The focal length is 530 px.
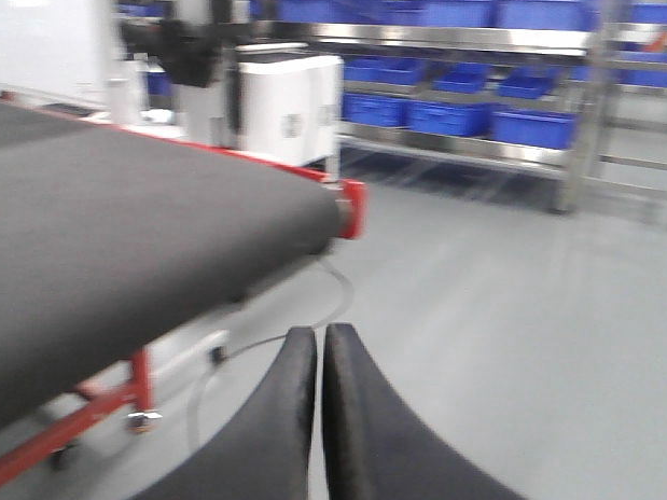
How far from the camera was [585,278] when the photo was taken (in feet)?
7.337

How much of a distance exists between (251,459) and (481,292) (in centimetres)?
213.7

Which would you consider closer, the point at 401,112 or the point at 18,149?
the point at 18,149

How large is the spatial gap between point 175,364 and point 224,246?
108.8 cm

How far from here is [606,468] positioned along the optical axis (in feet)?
4.392

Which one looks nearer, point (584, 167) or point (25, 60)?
point (25, 60)

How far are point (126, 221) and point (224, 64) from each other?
1320mm

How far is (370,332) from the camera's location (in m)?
1.850

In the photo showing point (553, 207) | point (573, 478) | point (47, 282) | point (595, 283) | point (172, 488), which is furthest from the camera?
point (553, 207)

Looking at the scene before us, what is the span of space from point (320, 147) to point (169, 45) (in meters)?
0.692

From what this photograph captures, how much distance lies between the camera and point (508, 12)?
2.544m

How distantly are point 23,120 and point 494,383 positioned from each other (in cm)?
140.3

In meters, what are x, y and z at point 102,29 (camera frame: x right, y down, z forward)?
(-0.465, -0.445, 1.058)

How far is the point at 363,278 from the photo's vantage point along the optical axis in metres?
2.215

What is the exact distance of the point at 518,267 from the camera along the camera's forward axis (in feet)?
7.591

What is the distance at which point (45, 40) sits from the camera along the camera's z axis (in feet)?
3.935

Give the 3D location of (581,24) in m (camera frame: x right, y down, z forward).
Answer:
(1.156, -1.055, 2.485)

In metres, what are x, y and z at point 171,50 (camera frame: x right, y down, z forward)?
(-0.541, -0.672, 1.762)

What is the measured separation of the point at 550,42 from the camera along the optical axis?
251.0cm

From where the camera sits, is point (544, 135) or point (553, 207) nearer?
point (544, 135)

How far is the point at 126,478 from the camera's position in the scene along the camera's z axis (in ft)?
4.194

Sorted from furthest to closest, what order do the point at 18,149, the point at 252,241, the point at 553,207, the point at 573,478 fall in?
the point at 553,207
the point at 573,478
the point at 18,149
the point at 252,241

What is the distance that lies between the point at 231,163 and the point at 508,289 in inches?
62.23
